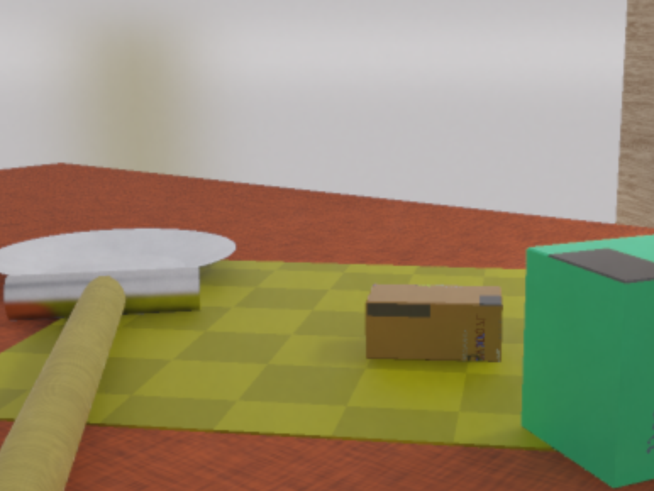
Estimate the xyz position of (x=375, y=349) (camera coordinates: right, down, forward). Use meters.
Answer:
(0.025, 0.054, 0.473)

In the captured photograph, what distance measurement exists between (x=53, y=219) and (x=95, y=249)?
0.209 m

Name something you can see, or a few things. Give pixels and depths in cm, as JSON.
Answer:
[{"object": "plate", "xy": [110, 251], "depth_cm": 71.9}, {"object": "hammer", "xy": [53, 415], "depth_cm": 34.7}]

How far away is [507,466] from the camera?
350mm

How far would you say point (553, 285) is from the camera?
0.351 m

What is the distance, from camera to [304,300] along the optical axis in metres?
0.591

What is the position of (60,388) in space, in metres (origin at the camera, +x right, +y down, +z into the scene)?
(-0.105, 0.057, 0.372)

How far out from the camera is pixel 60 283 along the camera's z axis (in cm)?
55.2

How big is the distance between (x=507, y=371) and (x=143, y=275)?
0.762ft

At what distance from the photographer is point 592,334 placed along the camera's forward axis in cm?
32.9

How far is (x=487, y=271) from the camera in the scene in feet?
2.162

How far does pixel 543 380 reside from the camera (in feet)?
1.192

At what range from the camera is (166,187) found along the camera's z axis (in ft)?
3.658
